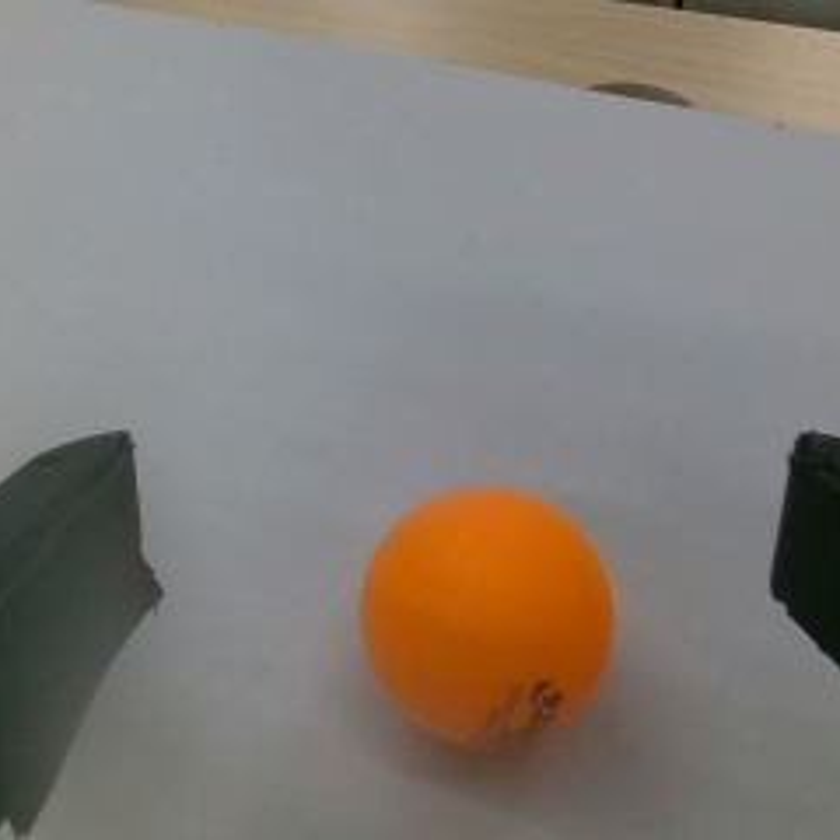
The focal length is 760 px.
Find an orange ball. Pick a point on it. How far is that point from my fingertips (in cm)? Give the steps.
Where the fingertips would meet: pixel (447, 463), depth ≈ 11.2 cm
Orange ball: pixel (488, 610), depth ≈ 10.6 cm
Forward = object depth − fingertip depth = 10.6 − 11.2 = -0.6 cm
Right of the fingertips ≈ 0.5 cm
Down from the fingertips ≈ 2.0 cm
Straight-line distance = √(forward² + right² + down²) = √((-0.6)² + 0.5² + 2.0²) = 2.1 cm
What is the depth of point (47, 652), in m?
0.074
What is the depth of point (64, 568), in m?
0.077
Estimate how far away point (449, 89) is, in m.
0.247
